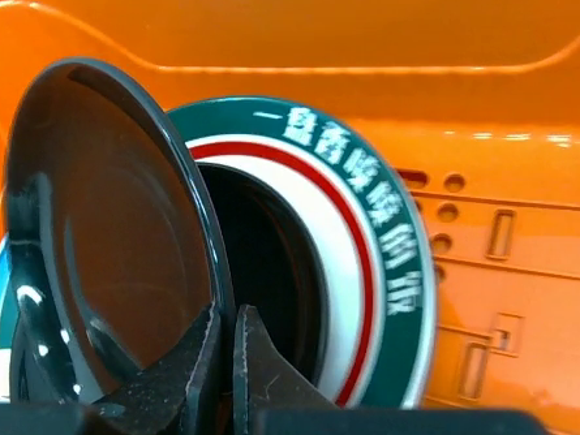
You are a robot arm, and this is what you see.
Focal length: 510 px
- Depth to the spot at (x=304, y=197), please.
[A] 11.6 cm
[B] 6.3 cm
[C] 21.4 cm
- C
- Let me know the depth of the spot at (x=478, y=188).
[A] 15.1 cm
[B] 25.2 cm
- B
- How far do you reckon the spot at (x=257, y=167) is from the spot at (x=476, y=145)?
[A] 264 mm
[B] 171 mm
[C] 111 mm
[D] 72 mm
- C
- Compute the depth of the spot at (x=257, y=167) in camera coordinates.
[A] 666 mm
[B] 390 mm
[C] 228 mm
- C
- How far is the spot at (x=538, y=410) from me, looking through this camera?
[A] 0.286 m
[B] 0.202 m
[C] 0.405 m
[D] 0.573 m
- B
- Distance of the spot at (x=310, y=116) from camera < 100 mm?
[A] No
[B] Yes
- A
